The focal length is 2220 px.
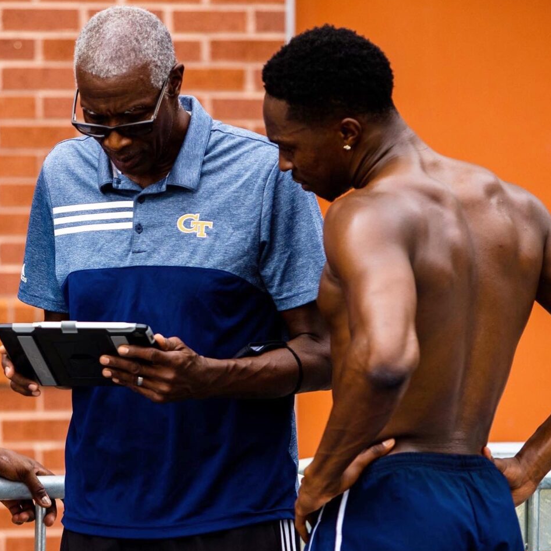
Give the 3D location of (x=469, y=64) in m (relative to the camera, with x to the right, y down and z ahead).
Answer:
(0.84, -0.92, 9.69)

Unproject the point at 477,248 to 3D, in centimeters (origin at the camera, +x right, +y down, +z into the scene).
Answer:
(45, -6, 499)

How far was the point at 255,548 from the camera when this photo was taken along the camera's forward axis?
18.8ft

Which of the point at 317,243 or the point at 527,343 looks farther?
the point at 527,343

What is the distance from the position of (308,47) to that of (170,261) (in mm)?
835

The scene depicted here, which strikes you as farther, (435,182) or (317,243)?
(317,243)

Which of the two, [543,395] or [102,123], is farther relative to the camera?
[543,395]

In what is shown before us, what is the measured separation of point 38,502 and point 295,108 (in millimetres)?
1643

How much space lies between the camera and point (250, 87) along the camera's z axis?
887cm

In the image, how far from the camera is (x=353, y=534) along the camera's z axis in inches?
193

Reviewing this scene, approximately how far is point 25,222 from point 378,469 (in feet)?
13.8

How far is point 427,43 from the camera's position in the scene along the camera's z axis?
9.63 m

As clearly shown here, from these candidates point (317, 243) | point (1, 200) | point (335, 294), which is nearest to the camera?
point (335, 294)

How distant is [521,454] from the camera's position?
568 centimetres

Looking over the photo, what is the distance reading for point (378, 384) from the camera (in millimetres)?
4487

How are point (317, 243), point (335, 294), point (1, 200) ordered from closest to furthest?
point (335, 294)
point (317, 243)
point (1, 200)

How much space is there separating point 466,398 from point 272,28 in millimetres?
4050

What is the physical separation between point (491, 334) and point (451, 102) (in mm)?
4764

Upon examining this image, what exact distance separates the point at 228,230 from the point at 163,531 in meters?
0.80

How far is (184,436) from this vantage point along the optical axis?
5.77 meters

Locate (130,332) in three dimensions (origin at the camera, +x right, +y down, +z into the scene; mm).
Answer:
(-334, 131, 5116)

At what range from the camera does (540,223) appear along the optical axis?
17.5 feet

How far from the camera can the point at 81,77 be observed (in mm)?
5745
